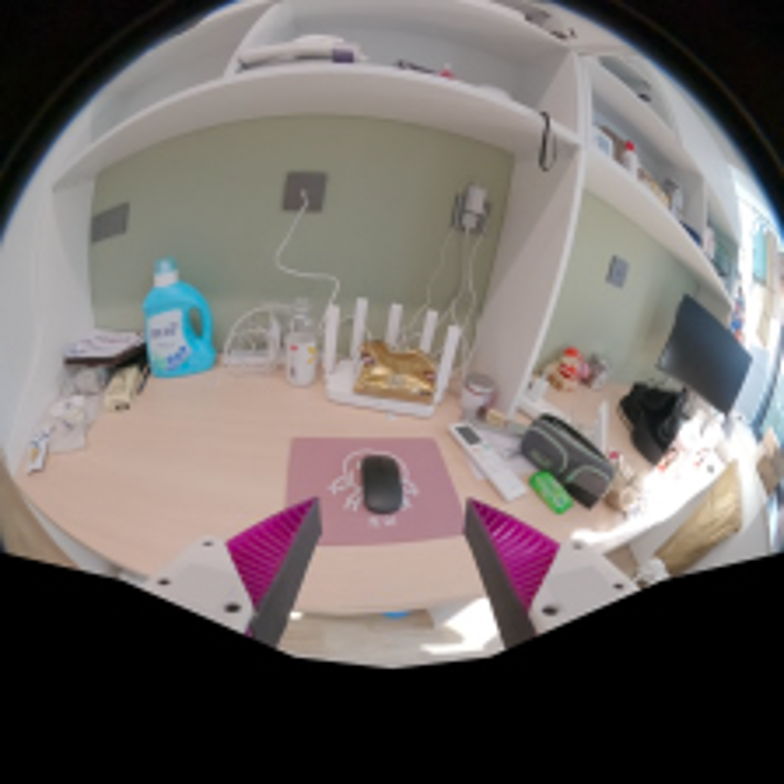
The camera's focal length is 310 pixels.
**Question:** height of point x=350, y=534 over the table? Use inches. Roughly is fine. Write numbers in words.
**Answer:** Zero inches

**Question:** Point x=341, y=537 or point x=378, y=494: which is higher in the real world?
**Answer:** Point x=378, y=494

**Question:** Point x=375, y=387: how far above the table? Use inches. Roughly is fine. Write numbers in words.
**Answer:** Two inches

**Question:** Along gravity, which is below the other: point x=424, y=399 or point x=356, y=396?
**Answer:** Point x=356, y=396

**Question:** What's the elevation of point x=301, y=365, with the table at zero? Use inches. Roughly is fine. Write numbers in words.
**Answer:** Two inches

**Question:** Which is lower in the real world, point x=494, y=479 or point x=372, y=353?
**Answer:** Point x=494, y=479

